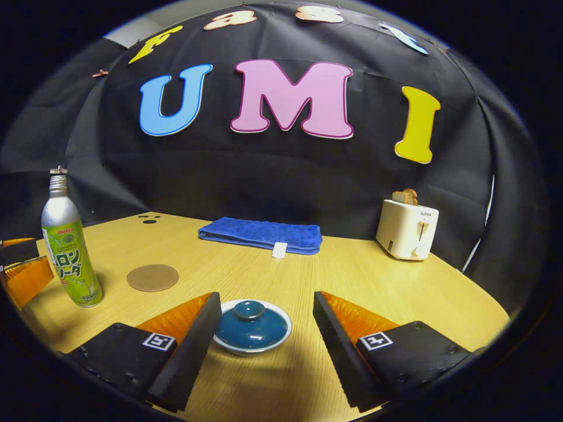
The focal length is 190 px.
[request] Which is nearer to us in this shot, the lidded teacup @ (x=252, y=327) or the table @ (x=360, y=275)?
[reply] the lidded teacup
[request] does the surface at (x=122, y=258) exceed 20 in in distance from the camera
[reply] no
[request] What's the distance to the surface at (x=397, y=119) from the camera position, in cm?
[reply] about 46.2 cm
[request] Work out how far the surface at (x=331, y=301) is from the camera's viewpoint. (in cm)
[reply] about 12.6 cm
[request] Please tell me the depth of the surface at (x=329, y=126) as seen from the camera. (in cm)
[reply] about 52.2 cm
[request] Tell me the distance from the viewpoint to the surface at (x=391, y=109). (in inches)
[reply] about 17.8 in
